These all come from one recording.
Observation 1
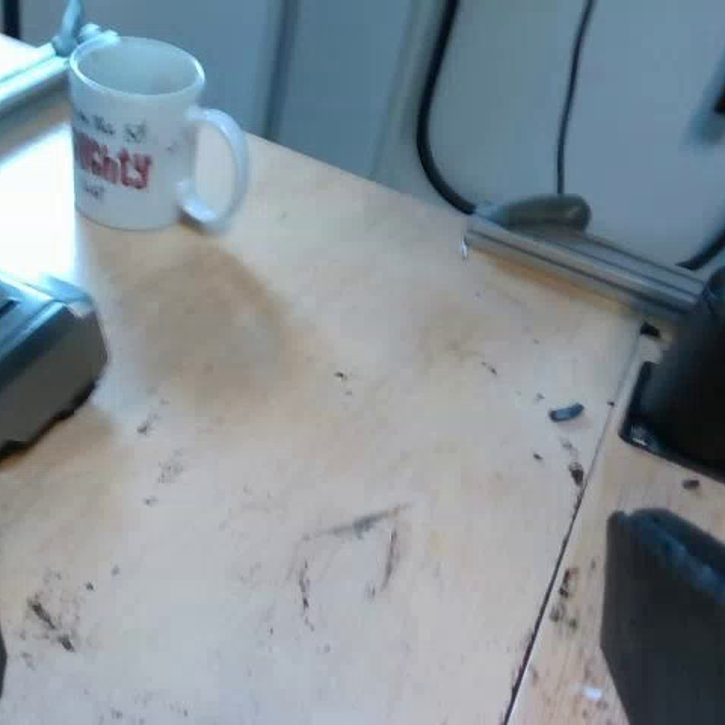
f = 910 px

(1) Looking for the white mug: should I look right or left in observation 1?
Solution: Left.
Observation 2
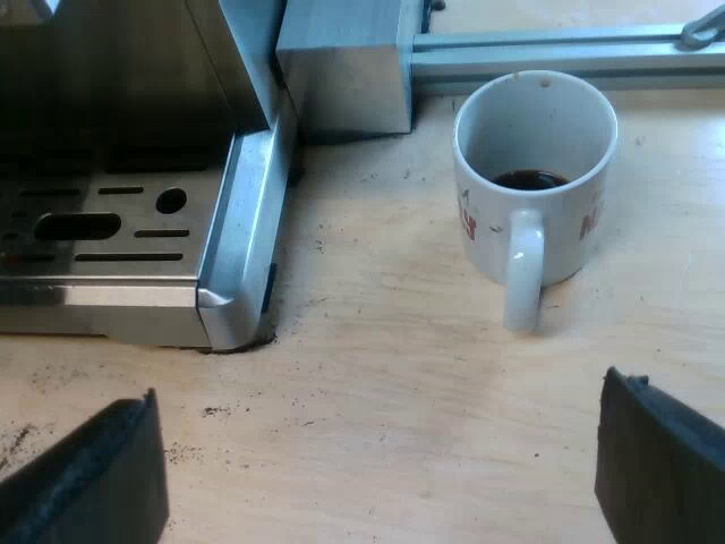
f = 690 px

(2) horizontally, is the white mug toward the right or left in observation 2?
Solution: Right.
